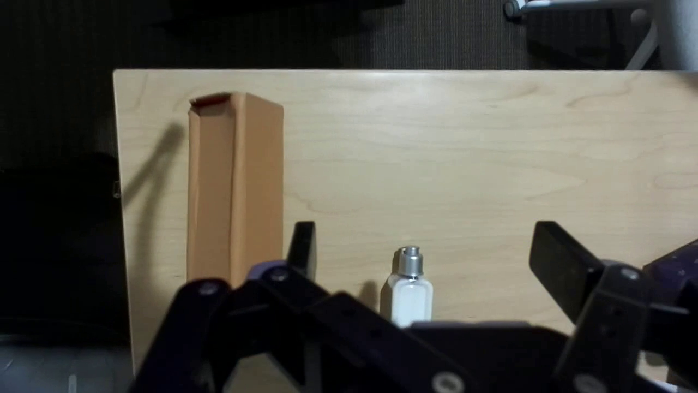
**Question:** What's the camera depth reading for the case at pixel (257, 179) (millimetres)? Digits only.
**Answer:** 254

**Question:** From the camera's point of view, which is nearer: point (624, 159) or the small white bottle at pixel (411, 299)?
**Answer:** small white bottle at pixel (411, 299)

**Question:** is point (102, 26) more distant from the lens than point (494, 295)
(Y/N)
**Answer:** Y.

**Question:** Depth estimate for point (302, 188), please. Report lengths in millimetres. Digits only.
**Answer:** 303

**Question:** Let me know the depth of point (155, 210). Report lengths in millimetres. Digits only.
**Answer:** 291

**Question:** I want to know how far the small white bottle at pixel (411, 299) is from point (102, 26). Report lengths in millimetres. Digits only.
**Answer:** 1022

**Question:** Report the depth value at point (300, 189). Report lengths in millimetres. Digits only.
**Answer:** 303

